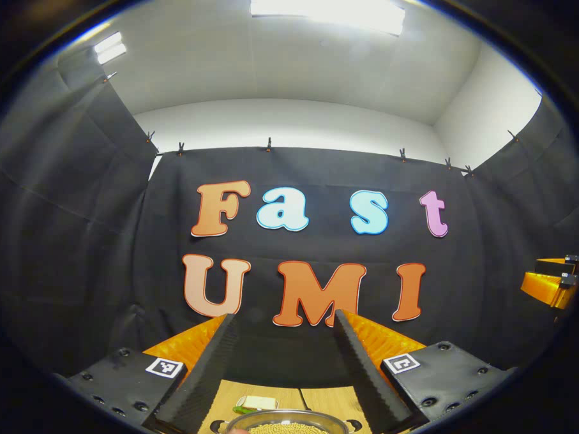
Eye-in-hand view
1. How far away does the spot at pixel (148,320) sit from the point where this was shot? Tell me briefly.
Roughly 66.9 centimeters.
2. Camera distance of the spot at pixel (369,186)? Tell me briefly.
The depth is 95.9 centimeters.
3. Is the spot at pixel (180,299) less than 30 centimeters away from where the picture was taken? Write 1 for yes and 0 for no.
0
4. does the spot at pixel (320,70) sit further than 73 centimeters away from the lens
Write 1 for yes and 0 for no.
1
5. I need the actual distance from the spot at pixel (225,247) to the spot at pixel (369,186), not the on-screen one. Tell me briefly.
It comes to 76.5 centimeters.
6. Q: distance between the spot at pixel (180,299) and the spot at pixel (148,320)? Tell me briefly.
I get 22.3 centimeters.
